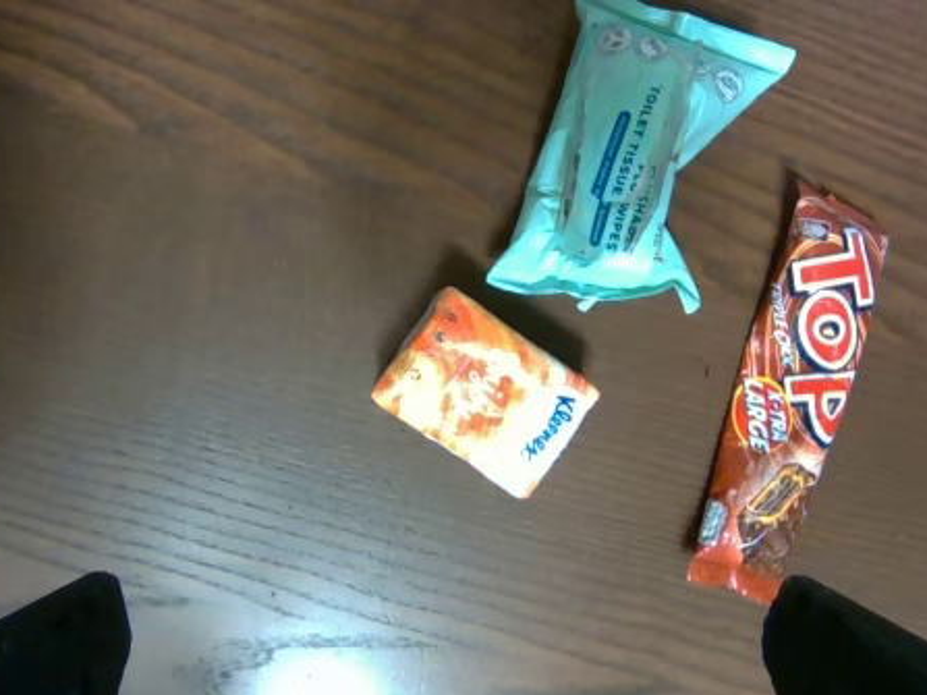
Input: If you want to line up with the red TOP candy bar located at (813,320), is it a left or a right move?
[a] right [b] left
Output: a
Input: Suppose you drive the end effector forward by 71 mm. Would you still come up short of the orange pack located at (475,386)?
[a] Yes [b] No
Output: a
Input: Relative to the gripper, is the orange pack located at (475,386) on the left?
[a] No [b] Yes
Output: a
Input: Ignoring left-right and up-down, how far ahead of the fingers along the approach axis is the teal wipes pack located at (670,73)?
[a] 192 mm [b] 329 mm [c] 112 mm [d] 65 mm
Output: a
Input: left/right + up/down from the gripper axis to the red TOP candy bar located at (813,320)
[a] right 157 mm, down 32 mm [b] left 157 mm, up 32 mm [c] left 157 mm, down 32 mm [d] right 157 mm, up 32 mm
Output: a
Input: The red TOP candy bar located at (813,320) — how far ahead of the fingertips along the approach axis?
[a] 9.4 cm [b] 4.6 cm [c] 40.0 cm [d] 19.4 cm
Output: d
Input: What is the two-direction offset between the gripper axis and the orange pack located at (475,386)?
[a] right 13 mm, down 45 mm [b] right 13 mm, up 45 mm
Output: a
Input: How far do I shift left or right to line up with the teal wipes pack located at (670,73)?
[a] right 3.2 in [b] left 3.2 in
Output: a
